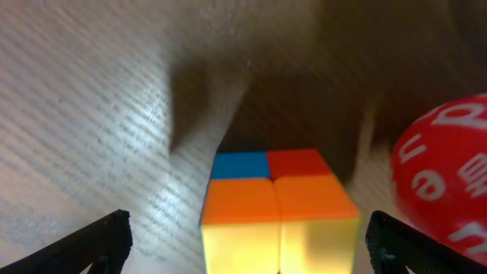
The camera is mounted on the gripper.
Q: Give the depth of the block at (320, 215) relative to the camera. (Unit: mm) No need to be exact. Return JSON.
A: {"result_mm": 76}
Q: For the fingertips, which is closer: the red numbered ball or the multicolour cube? Return JSON.
A: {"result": "multicolour cube"}
Q: Say the move that gets the fingers lined up with the block at (320, 215). (Unit: mm) No need to be exact. Return JSON. Count left and up as positive.
A: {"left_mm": -24, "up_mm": 17}
